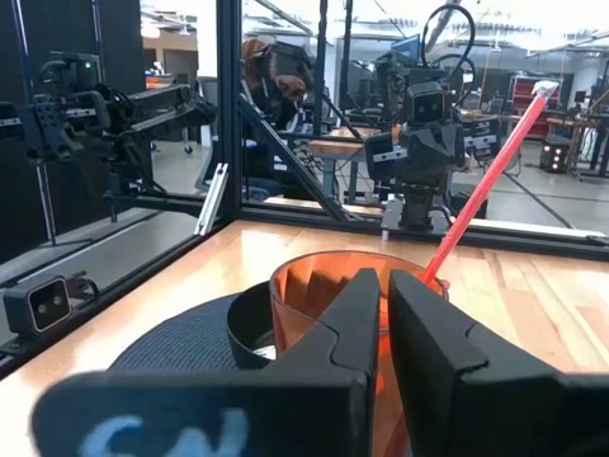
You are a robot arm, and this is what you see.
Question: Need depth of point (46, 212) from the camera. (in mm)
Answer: It's about 2141 mm away.

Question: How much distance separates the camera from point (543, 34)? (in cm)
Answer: The depth is 345.3 cm.

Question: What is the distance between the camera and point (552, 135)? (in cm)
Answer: Roughly 358.6 cm from the viewpoint.

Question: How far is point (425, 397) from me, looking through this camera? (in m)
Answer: Roughly 0.073 m from the viewpoint.

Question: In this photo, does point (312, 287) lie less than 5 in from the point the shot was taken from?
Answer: nope

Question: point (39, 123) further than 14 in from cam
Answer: yep

